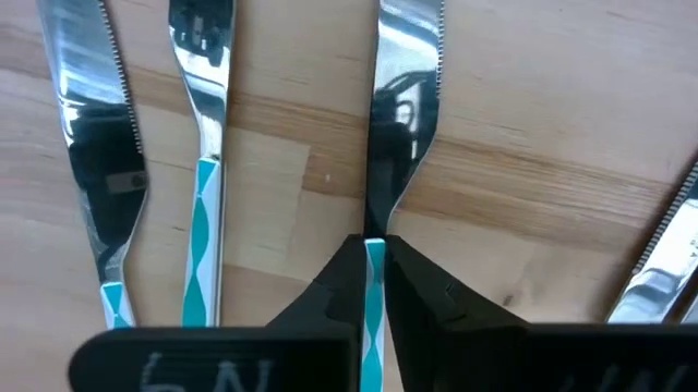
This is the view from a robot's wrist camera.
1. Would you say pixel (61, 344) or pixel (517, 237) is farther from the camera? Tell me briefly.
Pixel (61, 344), I'd say.
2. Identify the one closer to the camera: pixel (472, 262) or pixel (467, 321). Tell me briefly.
Pixel (467, 321), by the look of it.
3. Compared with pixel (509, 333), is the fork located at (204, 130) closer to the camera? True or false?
false
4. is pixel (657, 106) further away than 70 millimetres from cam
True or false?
true
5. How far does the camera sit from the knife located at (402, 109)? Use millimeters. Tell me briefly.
Roughly 97 millimetres.
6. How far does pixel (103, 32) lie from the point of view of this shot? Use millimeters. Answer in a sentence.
Its depth is about 95 millimetres.
